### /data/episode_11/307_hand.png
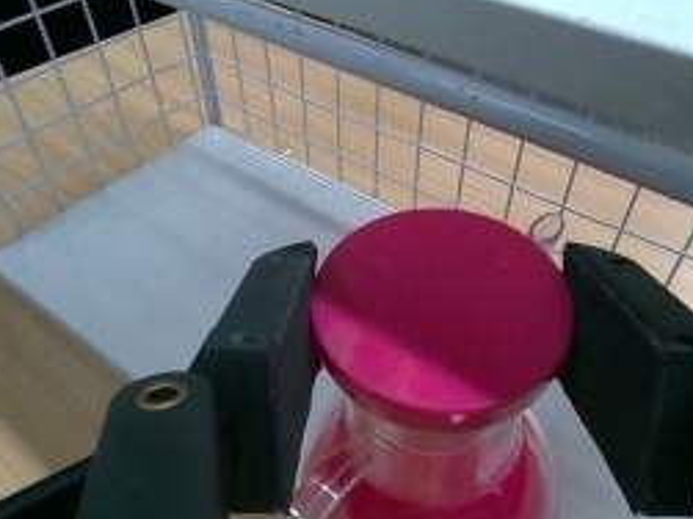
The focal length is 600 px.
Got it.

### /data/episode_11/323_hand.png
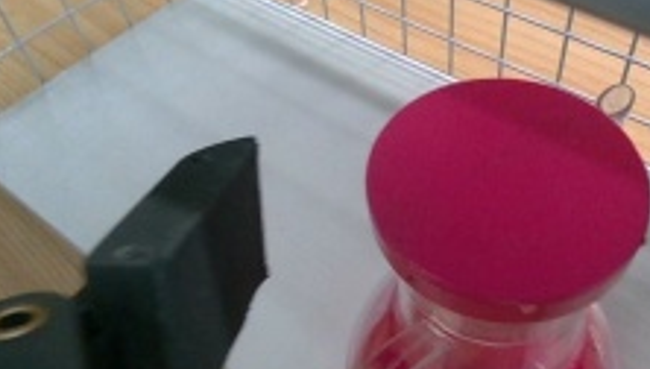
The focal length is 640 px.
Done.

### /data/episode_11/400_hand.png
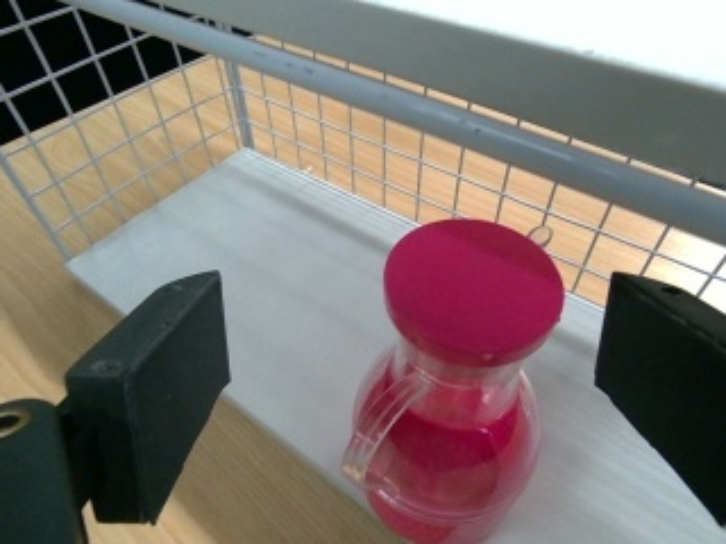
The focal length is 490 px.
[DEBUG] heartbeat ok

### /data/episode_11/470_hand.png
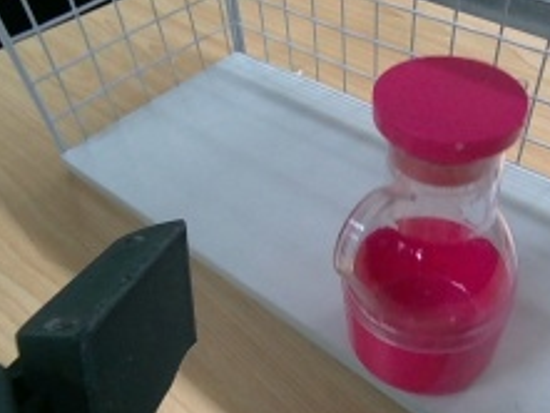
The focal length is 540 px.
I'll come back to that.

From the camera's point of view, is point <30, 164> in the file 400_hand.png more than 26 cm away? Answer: yes
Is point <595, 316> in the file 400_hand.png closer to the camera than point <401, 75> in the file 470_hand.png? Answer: no
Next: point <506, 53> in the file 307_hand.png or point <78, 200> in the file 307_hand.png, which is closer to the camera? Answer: point <506, 53> in the file 307_hand.png
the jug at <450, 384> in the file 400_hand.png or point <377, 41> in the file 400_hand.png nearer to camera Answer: point <377, 41> in the file 400_hand.png
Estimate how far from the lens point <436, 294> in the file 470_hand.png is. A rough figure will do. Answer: around 17 cm
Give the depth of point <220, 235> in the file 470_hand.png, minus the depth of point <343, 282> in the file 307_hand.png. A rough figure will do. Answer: 19 cm
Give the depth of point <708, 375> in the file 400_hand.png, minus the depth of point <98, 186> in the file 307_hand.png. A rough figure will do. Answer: -30 cm
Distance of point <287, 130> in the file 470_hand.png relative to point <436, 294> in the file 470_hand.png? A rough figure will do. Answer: around 20 cm
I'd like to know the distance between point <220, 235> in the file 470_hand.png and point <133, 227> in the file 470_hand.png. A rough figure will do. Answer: around 6 cm
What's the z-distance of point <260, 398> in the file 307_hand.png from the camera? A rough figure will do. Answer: around 7 cm
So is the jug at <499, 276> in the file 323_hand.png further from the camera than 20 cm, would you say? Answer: no
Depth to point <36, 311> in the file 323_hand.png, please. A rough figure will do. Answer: around 7 cm
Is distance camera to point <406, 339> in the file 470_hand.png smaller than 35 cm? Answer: yes
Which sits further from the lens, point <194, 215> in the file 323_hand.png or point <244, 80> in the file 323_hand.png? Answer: point <244, 80> in the file 323_hand.png
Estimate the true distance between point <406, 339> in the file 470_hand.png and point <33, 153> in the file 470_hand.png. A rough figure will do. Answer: around 30 cm
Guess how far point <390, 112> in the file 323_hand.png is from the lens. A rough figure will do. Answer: around 27 cm
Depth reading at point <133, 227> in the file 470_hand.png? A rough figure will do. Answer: around 32 cm
